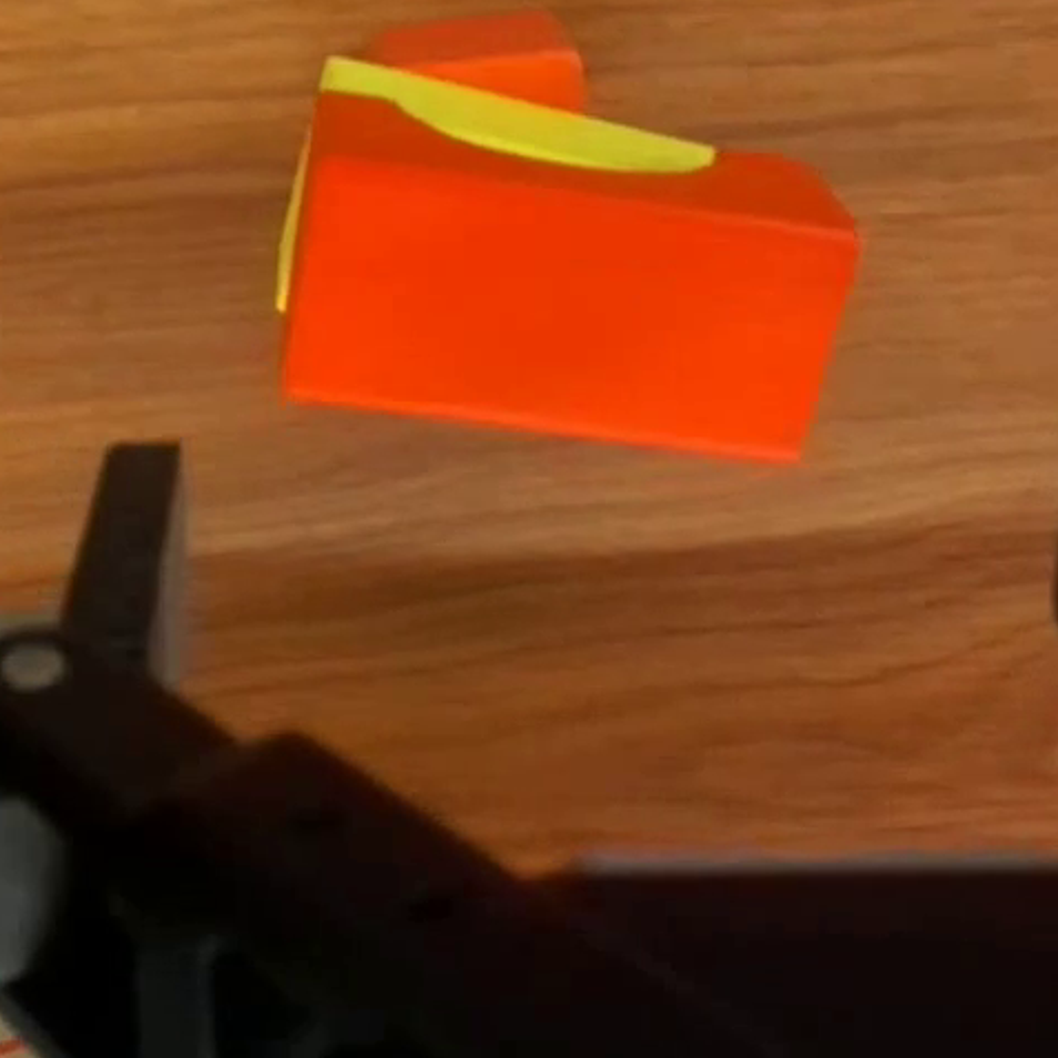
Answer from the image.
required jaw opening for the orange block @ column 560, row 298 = 1.1 inches
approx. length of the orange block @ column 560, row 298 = 2.3 inches
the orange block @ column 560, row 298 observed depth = 6.8 inches
